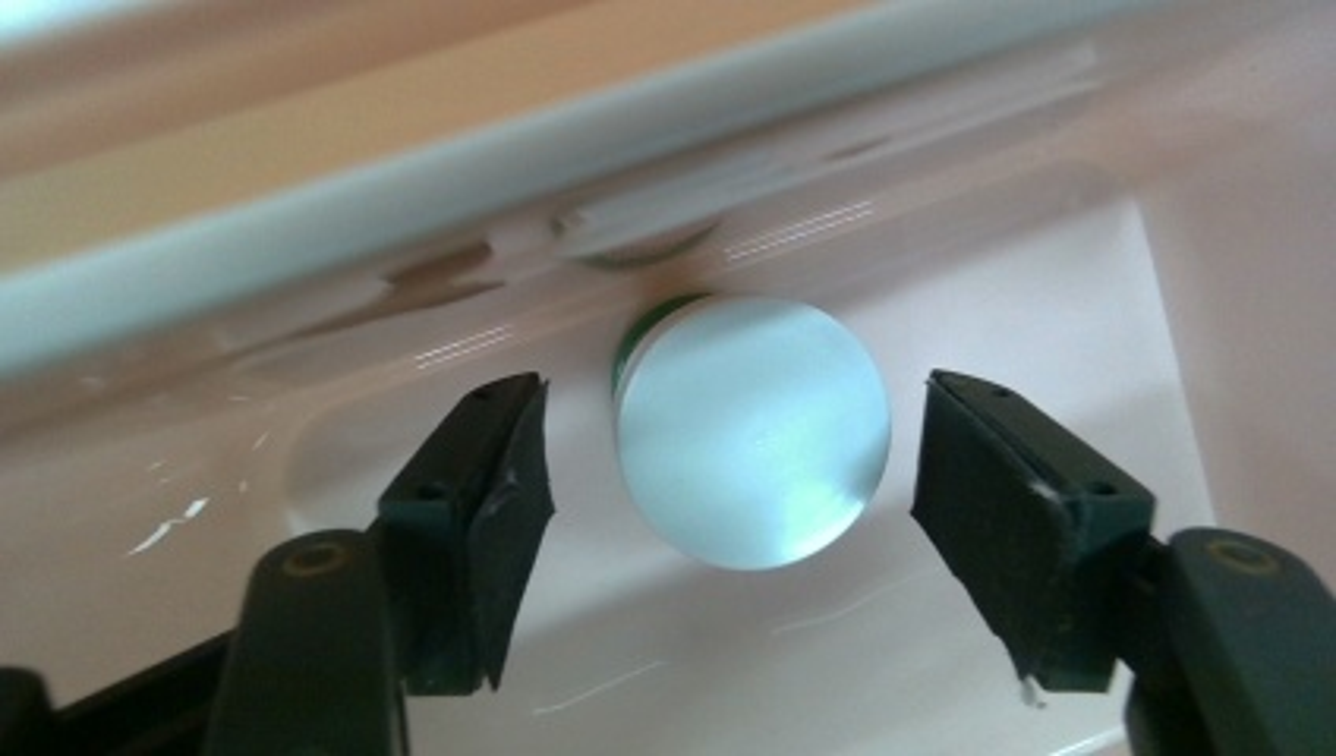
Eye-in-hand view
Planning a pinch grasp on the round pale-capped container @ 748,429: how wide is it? ~4.0 cm
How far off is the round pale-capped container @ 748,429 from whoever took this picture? ~9.8 cm
